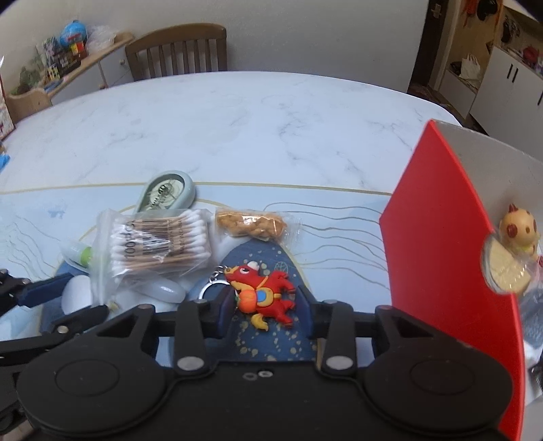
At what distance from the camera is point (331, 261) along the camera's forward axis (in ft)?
0.631

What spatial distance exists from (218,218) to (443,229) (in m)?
0.159

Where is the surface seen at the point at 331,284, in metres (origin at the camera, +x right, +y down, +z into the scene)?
(0.048, 0.039, 0.182)

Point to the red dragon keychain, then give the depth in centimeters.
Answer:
(263, 293), 16.3 centimeters

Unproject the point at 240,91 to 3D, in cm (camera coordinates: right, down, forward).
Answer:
(-4.1, -22.2, 35.4)

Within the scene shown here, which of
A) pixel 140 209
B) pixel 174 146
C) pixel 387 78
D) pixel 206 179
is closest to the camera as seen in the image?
pixel 140 209

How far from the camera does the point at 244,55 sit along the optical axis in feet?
2.953

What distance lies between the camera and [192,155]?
10.44 inches

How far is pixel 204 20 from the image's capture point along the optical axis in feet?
2.460

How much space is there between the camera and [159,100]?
1.155 feet

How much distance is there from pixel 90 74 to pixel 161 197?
82.3 centimetres

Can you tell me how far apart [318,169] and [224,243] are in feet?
0.406

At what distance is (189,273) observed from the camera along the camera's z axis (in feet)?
0.570

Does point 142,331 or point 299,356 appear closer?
point 142,331

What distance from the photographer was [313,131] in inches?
11.40

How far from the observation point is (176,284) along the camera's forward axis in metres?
0.170

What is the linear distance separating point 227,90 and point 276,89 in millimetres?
78

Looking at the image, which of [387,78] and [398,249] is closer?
[398,249]

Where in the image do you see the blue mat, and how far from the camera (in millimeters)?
(272,346), 157 millimeters
